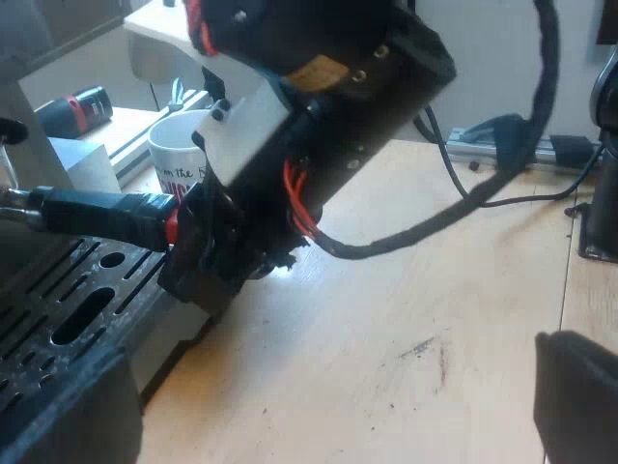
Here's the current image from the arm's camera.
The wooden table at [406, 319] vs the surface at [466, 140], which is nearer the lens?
wooden table at [406, 319]

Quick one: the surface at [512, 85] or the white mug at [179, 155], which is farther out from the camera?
surface at [512, 85]

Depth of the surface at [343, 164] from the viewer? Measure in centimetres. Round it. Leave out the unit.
26

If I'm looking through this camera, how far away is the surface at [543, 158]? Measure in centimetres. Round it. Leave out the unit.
59

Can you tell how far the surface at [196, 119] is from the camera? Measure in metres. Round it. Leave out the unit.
0.56

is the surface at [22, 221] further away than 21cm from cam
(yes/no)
yes

